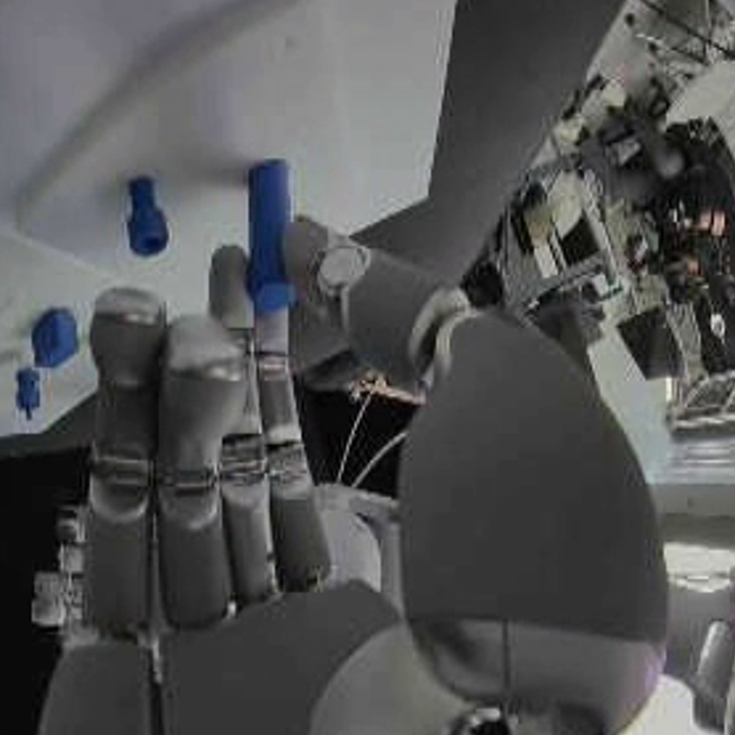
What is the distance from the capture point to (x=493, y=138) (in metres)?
0.198

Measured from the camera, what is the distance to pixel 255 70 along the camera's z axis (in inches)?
3.45

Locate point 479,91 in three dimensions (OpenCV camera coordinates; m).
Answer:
(0.057, -0.110, 0.153)

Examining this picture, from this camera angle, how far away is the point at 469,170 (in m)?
0.226

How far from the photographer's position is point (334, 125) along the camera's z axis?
129 millimetres

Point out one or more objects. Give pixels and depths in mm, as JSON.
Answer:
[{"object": "blue peg", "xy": [265, 236], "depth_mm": 116}]

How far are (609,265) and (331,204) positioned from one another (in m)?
1.340

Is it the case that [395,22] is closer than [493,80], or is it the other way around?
[395,22]

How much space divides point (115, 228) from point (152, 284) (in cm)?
5.3

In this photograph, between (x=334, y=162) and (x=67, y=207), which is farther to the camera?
(x=334, y=162)

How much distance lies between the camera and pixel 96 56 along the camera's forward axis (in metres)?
0.059

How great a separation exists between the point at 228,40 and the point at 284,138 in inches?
1.80

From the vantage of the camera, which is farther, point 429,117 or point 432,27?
point 429,117

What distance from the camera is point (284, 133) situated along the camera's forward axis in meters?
0.118

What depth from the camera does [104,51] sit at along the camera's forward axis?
5.9 centimetres

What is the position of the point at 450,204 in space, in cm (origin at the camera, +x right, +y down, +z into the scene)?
(6.7, -10.3, 26.7)

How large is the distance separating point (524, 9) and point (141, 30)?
139 mm

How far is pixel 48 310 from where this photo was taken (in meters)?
0.122
